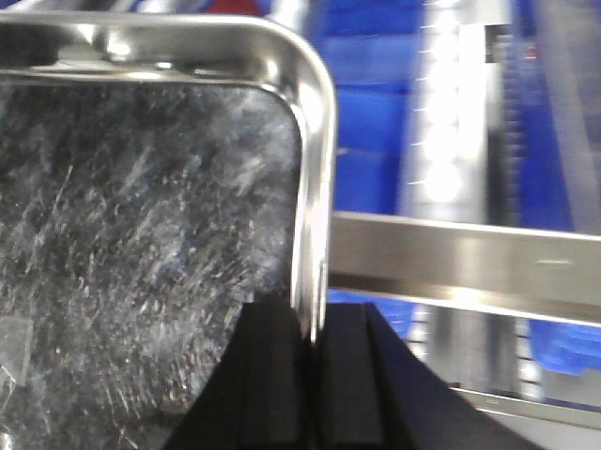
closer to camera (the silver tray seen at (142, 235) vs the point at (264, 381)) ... point at (264, 381)
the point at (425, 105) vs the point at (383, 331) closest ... point at (383, 331)
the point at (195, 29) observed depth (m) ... 0.16
